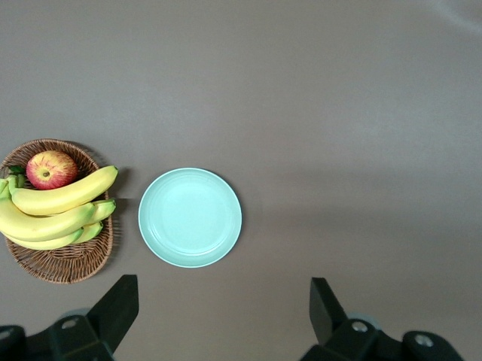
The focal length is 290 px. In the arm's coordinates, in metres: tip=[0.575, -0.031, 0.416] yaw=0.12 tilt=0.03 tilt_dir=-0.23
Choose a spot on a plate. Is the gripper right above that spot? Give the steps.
Plate: at (190, 217)
Where the gripper would land: (232, 195)
Gap right in the picture ≈ -0.083 m
Gap up in the picture ≈ -0.044 m
Picture right, in the arm's axes = (cos(yaw), sin(yaw)) = (cos(0.12), sin(0.12)) = (0.993, 0.120)
Picture up, in the arm's axes = (-sin(yaw), cos(yaw)) = (-0.120, 0.993)
Move = gap right · picture right + gap up · picture up = -0.083 · (0.993, 0.120) + (-0.044) · (-0.120, 0.993) = (-0.077, -0.054) m
Goal = tip + move = (0.575, -0.031) + (-0.077, -0.054) = (0.498, -0.085) m
Length of the move = √((-0.077)² + (-0.054)²) = 0.094 m
Lined up (within 0.02 m)? 0.094 ≥ 0.02, so no
